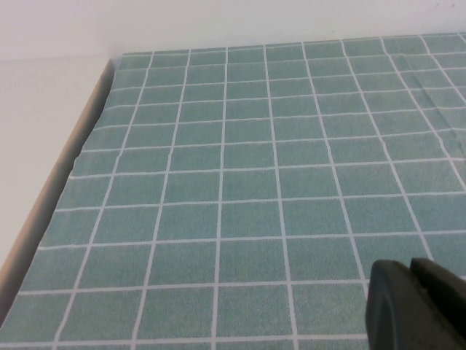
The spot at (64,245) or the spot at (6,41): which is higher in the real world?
spot at (6,41)
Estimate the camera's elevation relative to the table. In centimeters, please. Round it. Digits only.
23
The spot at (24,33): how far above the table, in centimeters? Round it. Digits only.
3
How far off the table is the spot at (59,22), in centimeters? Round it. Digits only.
4
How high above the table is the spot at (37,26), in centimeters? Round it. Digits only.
4
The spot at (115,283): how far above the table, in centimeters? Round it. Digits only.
0
